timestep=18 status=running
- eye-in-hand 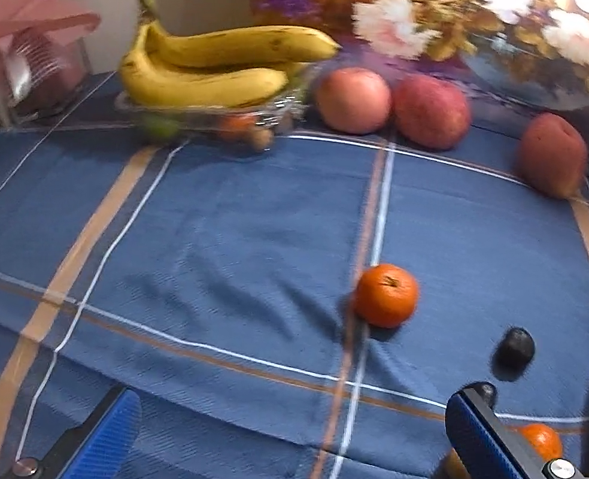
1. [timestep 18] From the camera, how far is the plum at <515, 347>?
Somewhere near 19.5 cm.
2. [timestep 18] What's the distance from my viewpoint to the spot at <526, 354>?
I'd say 19.2 cm.
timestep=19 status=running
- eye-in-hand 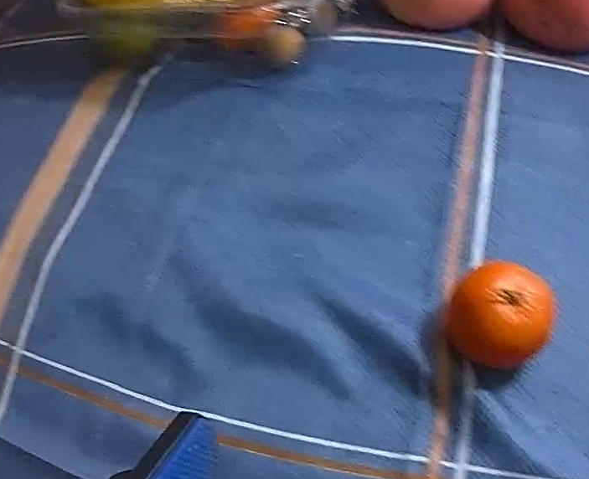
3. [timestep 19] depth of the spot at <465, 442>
It's 16.8 cm away.
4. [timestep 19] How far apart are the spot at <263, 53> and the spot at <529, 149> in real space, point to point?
15.5 cm or so.
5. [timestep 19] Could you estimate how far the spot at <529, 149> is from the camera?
Roughly 22.8 cm.
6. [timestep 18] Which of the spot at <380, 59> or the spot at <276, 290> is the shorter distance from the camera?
That's the spot at <276, 290>.
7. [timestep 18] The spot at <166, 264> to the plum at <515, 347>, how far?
approx 24.9 cm
